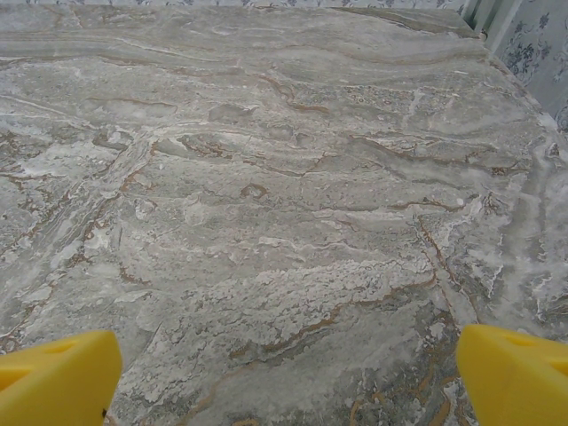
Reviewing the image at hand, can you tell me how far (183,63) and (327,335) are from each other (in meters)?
0.250

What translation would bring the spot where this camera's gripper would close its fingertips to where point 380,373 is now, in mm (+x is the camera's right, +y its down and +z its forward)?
(39, 33, 53)

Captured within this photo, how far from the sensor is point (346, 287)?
17.0 cm

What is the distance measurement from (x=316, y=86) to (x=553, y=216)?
0.185 metres

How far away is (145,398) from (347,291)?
0.098 meters

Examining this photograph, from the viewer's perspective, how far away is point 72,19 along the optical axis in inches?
13.11

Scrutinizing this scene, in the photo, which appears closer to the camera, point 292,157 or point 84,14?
point 292,157

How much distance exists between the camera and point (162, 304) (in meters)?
0.161

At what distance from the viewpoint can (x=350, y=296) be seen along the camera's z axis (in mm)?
167

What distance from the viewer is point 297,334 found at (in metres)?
0.155

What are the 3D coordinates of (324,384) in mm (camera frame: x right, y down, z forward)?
(16, 71, 143)

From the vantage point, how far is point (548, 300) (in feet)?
0.559

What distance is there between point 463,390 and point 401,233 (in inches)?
3.16

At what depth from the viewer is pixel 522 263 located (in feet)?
0.602

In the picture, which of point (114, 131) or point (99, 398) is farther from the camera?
point (114, 131)

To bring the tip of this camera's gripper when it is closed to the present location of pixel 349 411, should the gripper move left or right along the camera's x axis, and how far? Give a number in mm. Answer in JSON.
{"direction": "right", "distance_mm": 24}

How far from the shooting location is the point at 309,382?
0.470 feet

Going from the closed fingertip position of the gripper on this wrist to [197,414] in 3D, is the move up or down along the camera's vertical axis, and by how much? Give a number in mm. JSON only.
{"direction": "down", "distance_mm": 43}

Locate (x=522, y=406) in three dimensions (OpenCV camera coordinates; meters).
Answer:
(0.049, 0.040, 0.071)

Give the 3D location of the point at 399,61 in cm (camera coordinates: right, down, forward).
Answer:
(10.3, -13.6, 30.9)

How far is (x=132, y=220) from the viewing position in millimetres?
190

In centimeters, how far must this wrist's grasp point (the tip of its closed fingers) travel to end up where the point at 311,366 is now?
6.2

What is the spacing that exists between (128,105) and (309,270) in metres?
0.184

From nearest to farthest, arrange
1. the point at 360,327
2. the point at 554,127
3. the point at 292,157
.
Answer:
the point at 360,327 < the point at 292,157 < the point at 554,127

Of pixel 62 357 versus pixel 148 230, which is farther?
pixel 148 230

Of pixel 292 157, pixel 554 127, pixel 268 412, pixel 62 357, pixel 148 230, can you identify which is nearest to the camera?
pixel 62 357

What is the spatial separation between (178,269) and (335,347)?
84mm
